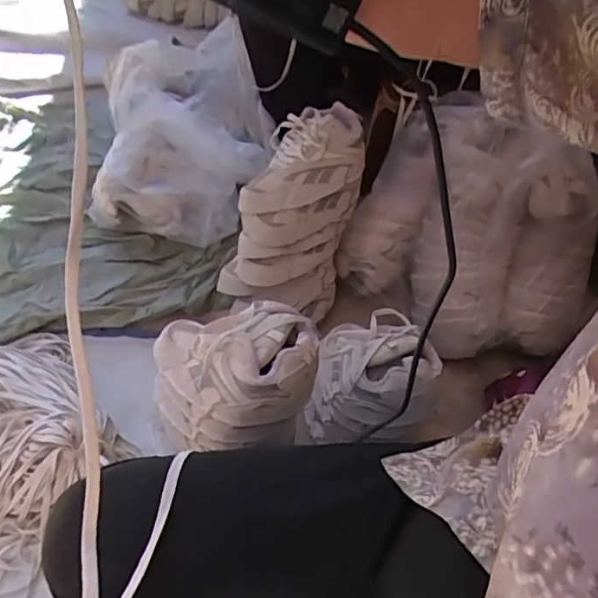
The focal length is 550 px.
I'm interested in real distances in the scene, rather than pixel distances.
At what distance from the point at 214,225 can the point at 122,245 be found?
0.603 feet

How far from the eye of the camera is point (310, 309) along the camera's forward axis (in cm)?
96.6

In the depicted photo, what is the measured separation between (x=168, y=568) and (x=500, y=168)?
82.2 cm

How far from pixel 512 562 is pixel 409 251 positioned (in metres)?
0.837

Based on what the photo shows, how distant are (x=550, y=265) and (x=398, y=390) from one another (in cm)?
45.6

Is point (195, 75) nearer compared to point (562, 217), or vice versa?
point (562, 217)

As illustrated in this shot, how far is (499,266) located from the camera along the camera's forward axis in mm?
969

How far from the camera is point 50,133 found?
1336 millimetres

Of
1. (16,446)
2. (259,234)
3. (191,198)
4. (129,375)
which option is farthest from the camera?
(191,198)

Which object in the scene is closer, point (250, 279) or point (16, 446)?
point (16, 446)

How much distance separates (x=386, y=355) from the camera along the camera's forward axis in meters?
0.687

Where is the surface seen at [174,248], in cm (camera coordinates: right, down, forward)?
(-25.0, -10.2, 110.7)

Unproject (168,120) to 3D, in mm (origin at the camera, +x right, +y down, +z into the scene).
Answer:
(-270, -369, 1140)

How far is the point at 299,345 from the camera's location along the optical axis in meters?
0.571

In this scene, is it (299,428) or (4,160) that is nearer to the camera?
(299,428)

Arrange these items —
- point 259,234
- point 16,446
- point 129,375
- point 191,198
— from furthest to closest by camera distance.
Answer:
point 191,198 → point 129,375 → point 259,234 → point 16,446

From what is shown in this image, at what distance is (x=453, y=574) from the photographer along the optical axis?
27.7cm

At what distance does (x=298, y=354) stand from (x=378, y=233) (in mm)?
499

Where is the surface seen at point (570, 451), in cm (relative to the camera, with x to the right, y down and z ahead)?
(9.3, 5.2, 18.8)

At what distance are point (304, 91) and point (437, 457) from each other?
734 mm

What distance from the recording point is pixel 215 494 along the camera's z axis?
40.3 cm

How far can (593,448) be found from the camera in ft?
0.601

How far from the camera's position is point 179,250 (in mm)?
1106
